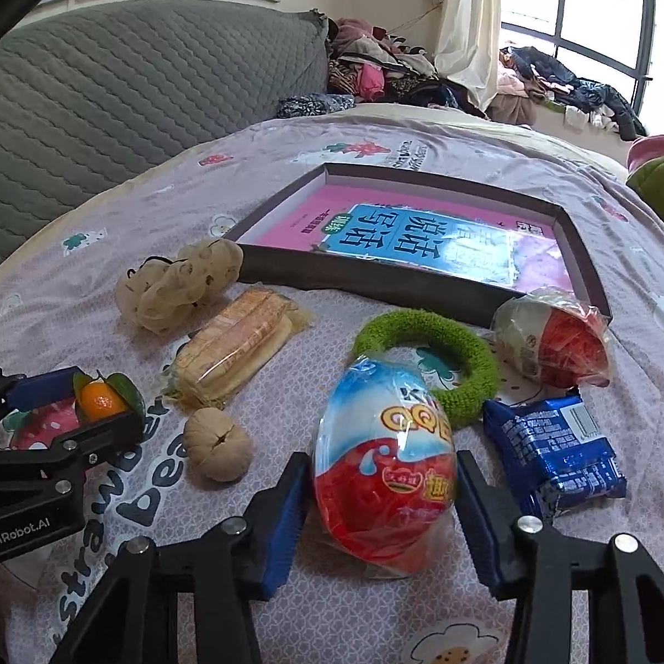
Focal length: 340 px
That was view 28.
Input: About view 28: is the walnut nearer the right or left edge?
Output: Left.
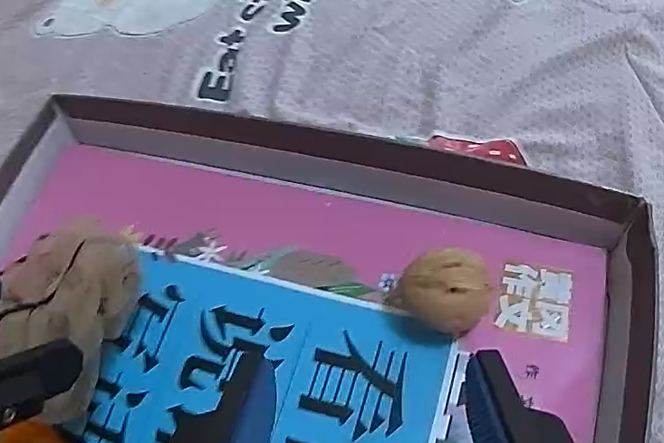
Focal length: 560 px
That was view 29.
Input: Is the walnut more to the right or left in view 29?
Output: Right.
